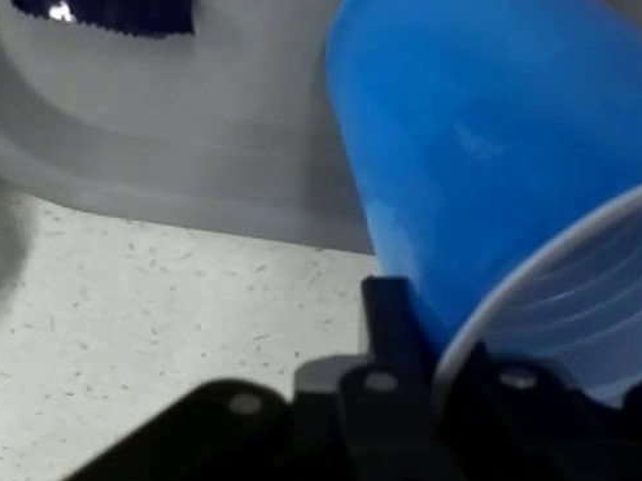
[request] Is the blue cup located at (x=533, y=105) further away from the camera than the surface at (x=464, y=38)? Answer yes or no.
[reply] No.
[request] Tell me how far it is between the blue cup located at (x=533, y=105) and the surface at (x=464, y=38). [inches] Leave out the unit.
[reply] 1.2
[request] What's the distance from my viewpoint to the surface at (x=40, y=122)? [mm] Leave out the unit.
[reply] 253
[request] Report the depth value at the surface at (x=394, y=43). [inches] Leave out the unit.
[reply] 7.7
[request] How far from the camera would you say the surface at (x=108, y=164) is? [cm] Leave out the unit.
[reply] 26.1
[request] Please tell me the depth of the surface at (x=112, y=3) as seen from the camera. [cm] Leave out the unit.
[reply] 22.0
